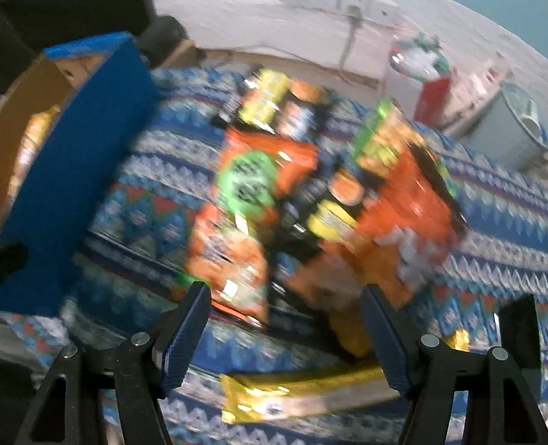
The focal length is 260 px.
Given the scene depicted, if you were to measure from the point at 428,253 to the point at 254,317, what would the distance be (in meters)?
0.136

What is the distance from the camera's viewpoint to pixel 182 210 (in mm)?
239

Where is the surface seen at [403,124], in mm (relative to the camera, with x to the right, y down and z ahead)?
(111, -85, 195)

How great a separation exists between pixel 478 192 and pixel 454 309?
13.5 cm

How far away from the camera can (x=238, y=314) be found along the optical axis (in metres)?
0.201

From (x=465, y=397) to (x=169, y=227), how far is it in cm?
35.3

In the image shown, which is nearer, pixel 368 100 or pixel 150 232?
pixel 150 232

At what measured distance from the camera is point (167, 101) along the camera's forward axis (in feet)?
0.932

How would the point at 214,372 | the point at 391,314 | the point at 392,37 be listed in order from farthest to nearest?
the point at 392,37 → the point at 214,372 → the point at 391,314

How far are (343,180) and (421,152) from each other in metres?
0.070

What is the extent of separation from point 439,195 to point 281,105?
0.168 m

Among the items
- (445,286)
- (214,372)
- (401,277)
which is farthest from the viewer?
(445,286)

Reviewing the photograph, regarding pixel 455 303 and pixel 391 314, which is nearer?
pixel 391 314

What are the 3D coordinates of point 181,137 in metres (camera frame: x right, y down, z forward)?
(-0.099, -0.090, 0.258)

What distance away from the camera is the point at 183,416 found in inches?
6.73

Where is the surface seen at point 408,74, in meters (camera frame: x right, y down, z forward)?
(0.311, -0.349, 0.488)

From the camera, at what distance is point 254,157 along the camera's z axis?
0.692 feet

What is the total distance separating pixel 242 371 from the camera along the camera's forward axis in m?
0.198

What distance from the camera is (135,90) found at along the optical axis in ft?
0.798

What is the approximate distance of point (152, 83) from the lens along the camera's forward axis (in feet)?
0.869

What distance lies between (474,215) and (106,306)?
0.392 m

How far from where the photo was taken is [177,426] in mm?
164

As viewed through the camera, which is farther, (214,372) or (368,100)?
(368,100)
